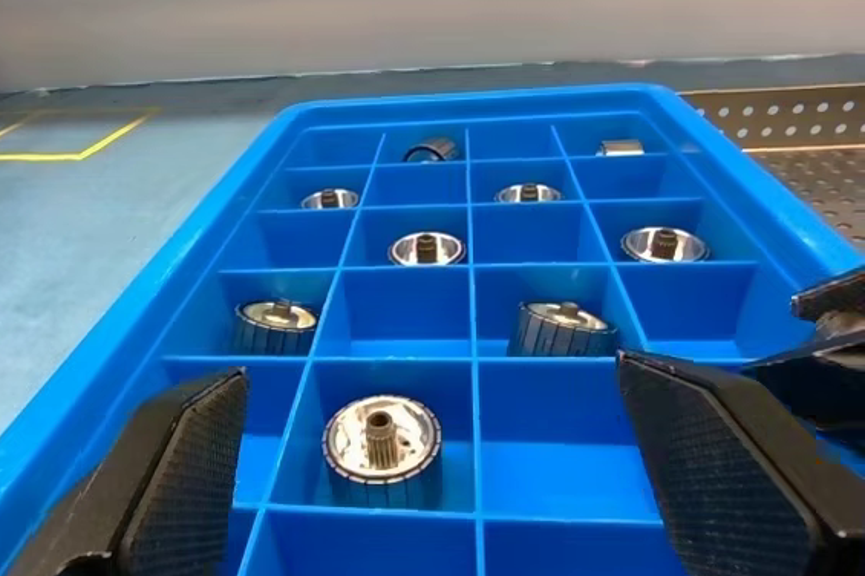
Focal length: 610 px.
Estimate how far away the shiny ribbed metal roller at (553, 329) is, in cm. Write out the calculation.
Physical size: about 3.2 cm
Edge pixels: (516, 329), (616, 329)
Size in the image = 616 - 516 = 100 px
Depth = focal length * physical size / size in the image = 610 * 3.2 / 100 = 19.5 cm
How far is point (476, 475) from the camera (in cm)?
14.5
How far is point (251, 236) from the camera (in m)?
0.273
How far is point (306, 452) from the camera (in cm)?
17.5
